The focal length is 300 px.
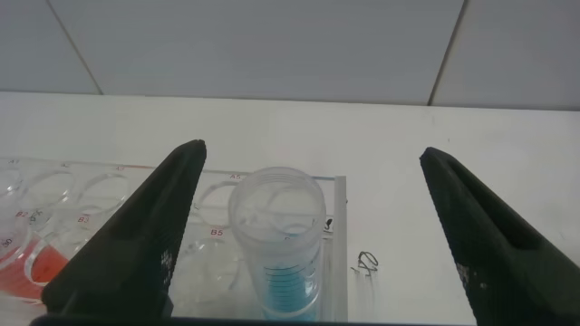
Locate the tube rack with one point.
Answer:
(100,196)

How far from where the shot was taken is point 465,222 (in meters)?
0.088

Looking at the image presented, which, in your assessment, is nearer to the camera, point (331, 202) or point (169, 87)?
point (331, 202)

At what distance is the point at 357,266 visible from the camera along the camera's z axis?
0.202 metres

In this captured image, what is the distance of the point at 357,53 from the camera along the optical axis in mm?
294

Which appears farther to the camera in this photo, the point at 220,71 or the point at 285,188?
the point at 220,71

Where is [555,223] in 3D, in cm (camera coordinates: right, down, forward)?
(20.0, 4.3, 21.8)

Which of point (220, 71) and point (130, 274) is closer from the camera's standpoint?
point (130, 274)

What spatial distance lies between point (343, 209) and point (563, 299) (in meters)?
0.174

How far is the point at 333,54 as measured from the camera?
0.976 feet

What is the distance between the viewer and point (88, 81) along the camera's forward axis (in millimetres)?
359

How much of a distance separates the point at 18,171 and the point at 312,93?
298 mm

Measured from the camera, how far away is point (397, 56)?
291 millimetres

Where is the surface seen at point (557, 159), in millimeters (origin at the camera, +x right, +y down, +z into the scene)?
(244, -6, 263)

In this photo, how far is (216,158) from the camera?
28.4 cm

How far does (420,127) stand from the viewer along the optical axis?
303 millimetres

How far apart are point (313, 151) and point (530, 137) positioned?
0.699 feet

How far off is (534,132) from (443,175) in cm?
27.0
